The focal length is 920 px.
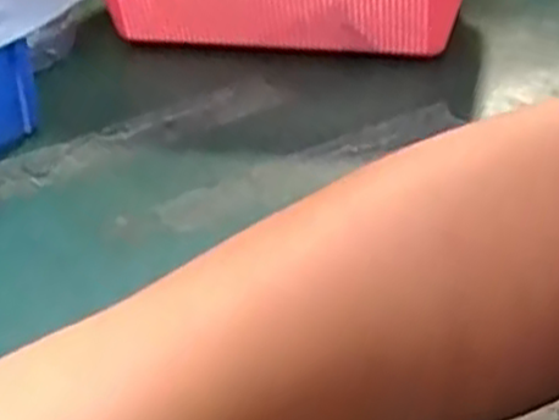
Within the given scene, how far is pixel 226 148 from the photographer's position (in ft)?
1.745

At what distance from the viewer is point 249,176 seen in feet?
1.617

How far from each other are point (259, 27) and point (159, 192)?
0.193 m

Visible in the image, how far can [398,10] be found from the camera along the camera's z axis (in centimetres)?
59.9

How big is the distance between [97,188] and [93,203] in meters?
0.016

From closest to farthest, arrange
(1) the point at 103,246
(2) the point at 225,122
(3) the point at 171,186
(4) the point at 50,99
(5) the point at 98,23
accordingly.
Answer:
(1) the point at 103,246, (3) the point at 171,186, (2) the point at 225,122, (4) the point at 50,99, (5) the point at 98,23

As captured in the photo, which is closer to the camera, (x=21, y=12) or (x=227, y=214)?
(x=227, y=214)

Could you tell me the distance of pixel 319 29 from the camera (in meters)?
0.622

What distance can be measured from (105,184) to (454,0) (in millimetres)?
259

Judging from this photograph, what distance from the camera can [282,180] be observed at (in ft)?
1.606

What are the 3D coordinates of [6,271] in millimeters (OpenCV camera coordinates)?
(-127, 28, 430)

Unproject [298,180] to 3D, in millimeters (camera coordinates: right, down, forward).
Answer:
(10, -16, 488)

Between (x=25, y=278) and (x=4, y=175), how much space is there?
4.24 inches

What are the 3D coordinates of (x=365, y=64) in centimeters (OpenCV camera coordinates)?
(5.9, -10.1, 62.9)

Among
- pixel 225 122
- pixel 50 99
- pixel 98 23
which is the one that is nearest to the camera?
pixel 225 122

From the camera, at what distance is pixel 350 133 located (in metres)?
0.538

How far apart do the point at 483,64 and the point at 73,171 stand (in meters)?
0.293

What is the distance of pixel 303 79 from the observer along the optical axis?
60.7 cm

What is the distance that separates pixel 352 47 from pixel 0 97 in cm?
24.0

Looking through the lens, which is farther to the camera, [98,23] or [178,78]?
[98,23]

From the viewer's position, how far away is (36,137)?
55.1 cm

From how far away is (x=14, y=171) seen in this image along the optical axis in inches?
20.27

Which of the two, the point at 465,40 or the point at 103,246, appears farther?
the point at 465,40
